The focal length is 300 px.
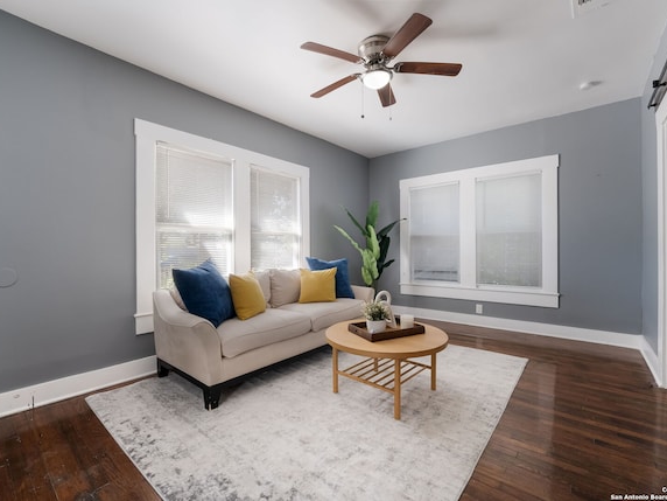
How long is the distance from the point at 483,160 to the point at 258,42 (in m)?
3.29

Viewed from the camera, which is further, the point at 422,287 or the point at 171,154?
the point at 422,287

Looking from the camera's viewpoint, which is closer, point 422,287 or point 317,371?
point 317,371

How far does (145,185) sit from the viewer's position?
2.68 metres

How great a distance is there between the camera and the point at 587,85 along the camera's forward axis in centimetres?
293

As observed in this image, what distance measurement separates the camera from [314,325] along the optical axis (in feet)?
9.32

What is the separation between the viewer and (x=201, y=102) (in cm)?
311

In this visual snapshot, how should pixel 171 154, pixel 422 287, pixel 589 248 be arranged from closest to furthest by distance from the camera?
pixel 171 154
pixel 589 248
pixel 422 287

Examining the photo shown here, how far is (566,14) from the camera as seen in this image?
79.9 inches

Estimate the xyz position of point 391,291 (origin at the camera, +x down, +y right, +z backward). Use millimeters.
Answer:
(704, 998, -5117)

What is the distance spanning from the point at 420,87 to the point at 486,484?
3.15 meters

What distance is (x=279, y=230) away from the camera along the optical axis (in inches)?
155

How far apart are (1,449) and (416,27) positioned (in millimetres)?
3377

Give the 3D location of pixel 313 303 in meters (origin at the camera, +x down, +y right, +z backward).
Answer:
(0.58, -0.22, -3.30)

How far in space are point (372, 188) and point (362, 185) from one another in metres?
0.23

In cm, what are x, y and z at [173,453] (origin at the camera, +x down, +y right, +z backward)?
(109, -86, -162)

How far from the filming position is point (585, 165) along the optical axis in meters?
3.45

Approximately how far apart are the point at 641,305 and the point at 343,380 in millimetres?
3330

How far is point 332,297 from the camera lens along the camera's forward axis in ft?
11.2

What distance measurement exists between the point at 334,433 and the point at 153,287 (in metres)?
2.03

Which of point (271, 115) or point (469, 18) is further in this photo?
point (271, 115)

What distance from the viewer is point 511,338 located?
3.61 metres

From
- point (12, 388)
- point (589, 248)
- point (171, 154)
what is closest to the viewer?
point (12, 388)
